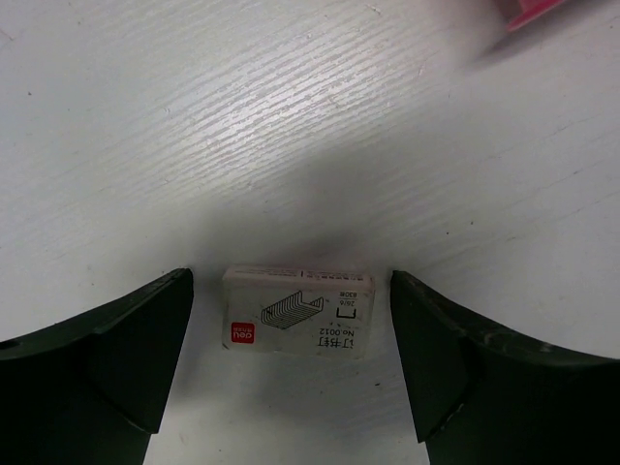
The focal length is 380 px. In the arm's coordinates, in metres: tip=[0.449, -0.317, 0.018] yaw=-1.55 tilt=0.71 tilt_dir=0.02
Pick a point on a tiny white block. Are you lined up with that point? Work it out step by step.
Tiny white block: at (298, 312)
Spot straight below the gripper: (289, 279)
Offset right in the image ≈ 0.004 m
Offset up in the image ≈ -0.008 m
Image right, in the arm's axes = (cos(yaw), sin(yaw)) = (cos(-1.55), sin(-1.55)) = (0.021, -1.000)
Image up, in the arm's axes = (-sin(yaw), cos(yaw)) = (1.000, 0.021)
Move = offset right × image right + offset up × image up = 0.004 × (0.021, -1.000) + (-0.008) × (1.000, 0.021) = (-0.008, -0.004) m
Target = tip + move = (0.449, -0.317) + (-0.008, -0.004) = (0.441, -0.321) m
Length of the move = √((-0.008)² + (-0.004)²) = 0.009 m
Lined up (within 0.02 m)? 0.009 < 0.02, so yes
